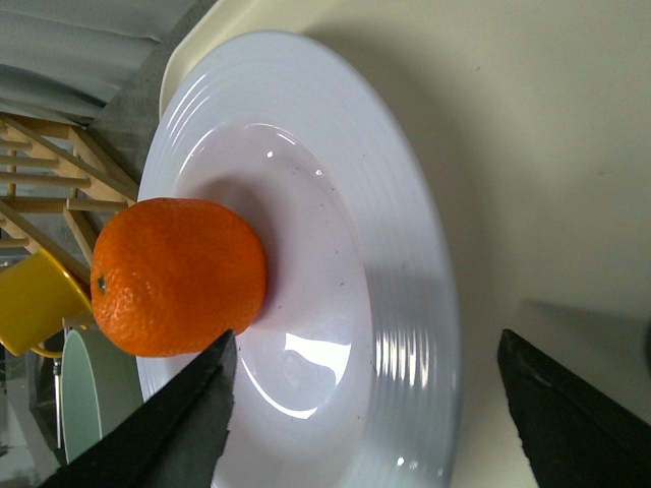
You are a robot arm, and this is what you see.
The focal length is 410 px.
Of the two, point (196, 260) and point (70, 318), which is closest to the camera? point (196, 260)
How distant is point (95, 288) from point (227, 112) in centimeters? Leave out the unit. 9.4
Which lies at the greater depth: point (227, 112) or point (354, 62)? point (227, 112)
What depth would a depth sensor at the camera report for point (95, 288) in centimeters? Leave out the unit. 17.0
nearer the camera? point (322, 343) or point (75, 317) point (322, 343)
